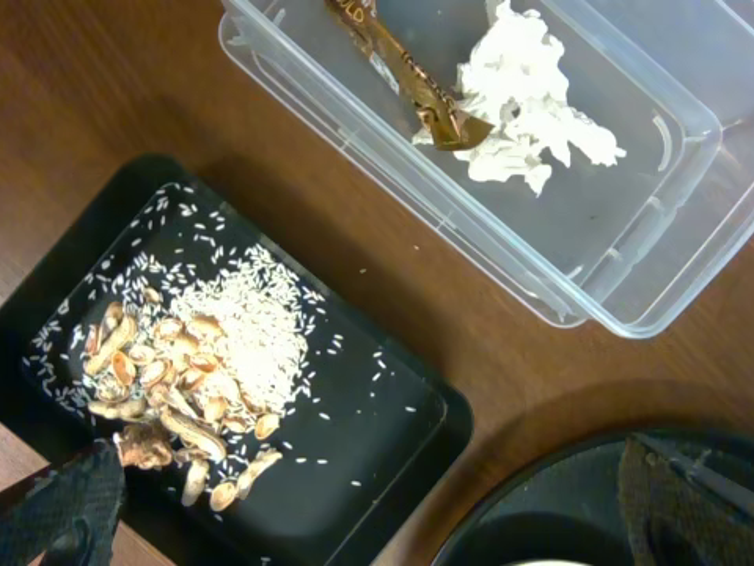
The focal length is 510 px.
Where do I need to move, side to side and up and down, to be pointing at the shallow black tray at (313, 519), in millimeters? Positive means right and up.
(-42, -221)
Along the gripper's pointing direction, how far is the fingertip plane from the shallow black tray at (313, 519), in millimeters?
168
